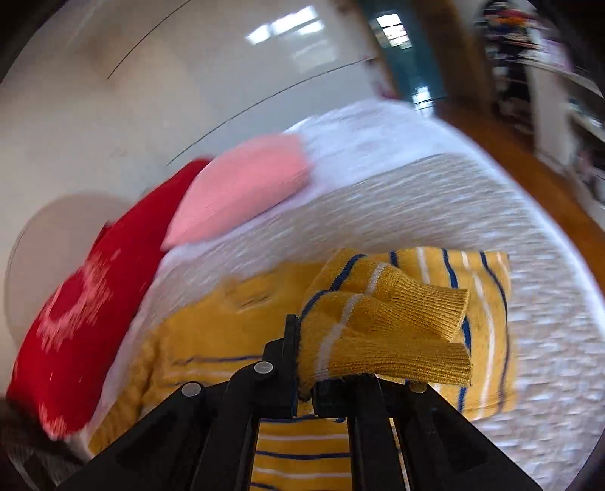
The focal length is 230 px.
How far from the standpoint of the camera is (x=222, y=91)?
1.476 meters

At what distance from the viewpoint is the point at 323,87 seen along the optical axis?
1499mm

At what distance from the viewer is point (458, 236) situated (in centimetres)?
25.4

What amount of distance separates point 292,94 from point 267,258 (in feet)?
5.644

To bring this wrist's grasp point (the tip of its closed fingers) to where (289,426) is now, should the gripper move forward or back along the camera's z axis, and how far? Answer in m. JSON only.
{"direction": "forward", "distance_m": 0.060}

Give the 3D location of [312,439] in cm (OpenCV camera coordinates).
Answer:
(1.4, 17.1, 17.0)

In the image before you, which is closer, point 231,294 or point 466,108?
point 231,294

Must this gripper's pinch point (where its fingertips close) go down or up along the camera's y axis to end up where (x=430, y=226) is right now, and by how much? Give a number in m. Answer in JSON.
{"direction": "up", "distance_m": 0.080}

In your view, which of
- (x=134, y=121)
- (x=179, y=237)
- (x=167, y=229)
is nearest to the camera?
(x=179, y=237)

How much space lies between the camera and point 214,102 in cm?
152.7

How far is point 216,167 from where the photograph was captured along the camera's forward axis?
49.4 centimetres

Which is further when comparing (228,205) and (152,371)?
(228,205)

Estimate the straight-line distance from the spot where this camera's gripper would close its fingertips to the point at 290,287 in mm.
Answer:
198

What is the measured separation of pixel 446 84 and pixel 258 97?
2.219 m

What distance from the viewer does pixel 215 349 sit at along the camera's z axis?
30.6 cm

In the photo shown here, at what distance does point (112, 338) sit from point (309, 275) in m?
0.545

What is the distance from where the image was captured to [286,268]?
0.372 meters

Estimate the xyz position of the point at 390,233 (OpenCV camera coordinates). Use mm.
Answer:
(133, -35, 321)

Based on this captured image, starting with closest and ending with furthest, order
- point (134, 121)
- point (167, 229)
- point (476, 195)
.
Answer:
point (476, 195) < point (167, 229) < point (134, 121)

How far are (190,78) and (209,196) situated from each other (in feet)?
5.798

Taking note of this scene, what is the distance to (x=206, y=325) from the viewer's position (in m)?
0.349

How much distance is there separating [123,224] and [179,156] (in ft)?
5.026

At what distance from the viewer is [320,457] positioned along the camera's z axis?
0.153 meters

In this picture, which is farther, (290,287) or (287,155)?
(287,155)

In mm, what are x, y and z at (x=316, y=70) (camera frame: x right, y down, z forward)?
(142, -1478, 1401)

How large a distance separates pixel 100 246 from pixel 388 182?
81.2cm

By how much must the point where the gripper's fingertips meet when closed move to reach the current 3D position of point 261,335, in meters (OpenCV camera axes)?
(-0.048, 0.064, 0.158)
